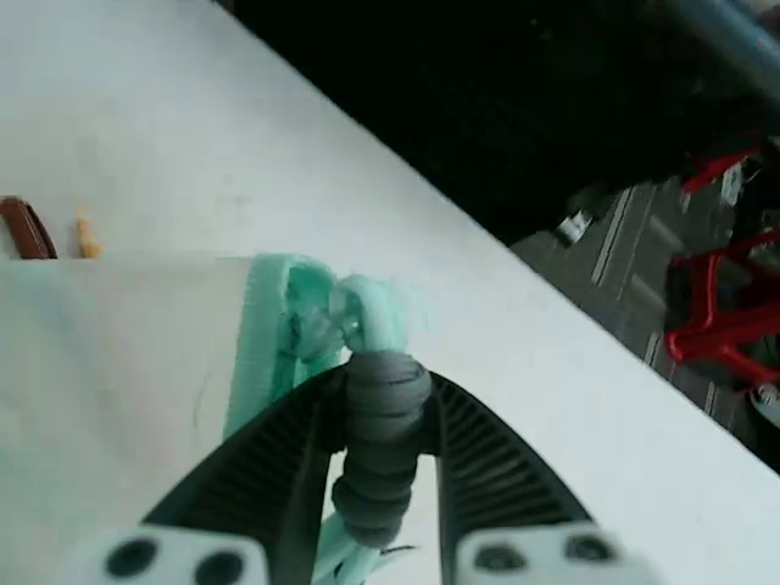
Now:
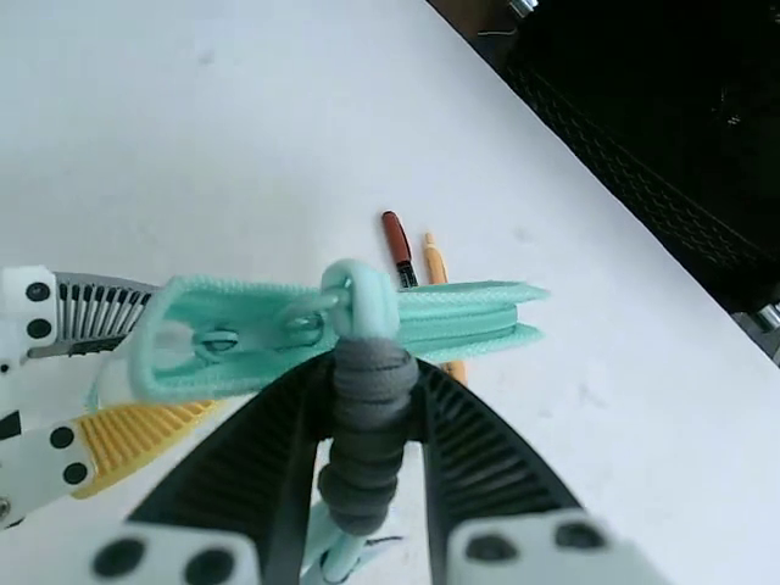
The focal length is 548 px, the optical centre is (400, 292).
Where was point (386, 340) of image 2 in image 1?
moved
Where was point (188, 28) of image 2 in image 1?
out of view
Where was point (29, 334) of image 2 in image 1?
out of view
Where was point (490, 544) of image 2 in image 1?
on the gripper
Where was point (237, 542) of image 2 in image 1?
on the gripper
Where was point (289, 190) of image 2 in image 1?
out of view
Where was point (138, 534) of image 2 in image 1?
on the gripper
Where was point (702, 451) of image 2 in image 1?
hidden
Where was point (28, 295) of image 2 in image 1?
out of view
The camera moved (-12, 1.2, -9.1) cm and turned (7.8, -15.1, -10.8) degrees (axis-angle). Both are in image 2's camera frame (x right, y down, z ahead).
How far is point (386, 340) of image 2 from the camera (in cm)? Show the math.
In image 1: it moved, so can't triangulate
Depth by eye ≈ 12.7 cm
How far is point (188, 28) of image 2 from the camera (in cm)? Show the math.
In image 1: out of view, so can't triangulate
Depth by eye ≈ 44.0 cm
